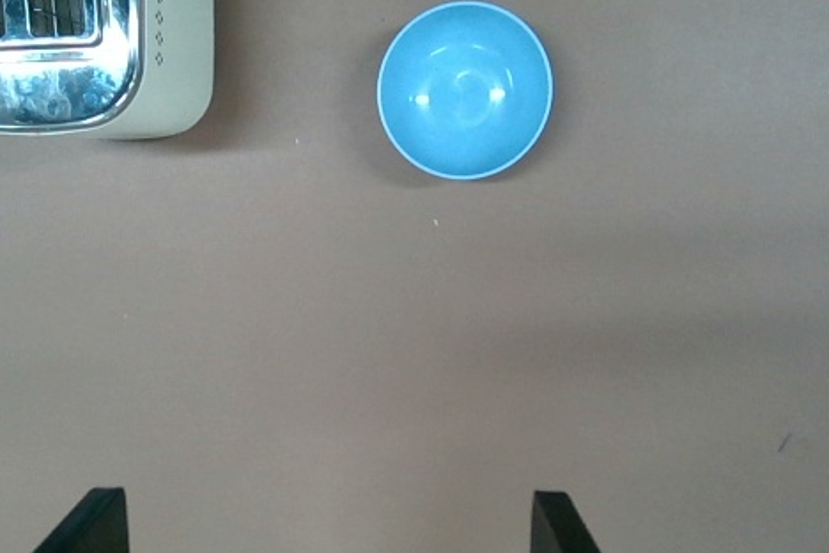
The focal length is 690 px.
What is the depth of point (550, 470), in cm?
63.6
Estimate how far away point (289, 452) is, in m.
0.651
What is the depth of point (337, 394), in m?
0.637
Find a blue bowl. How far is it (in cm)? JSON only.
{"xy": [466, 87], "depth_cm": 57.0}
